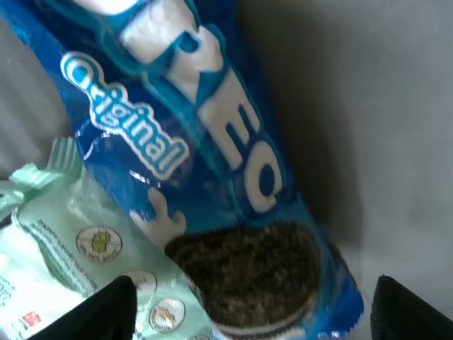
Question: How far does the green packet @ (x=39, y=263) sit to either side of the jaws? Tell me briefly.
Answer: Something like 7.1 centimetres to the left.

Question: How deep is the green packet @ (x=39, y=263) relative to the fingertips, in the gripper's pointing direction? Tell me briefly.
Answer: The green packet @ (x=39, y=263) is 1.5 centimetres ahead.

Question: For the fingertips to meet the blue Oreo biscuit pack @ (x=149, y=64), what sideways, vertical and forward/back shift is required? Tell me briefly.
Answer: Go 2.5 centimetres to the left, 6.3 centimetres up and 1.6 centimetres forward.

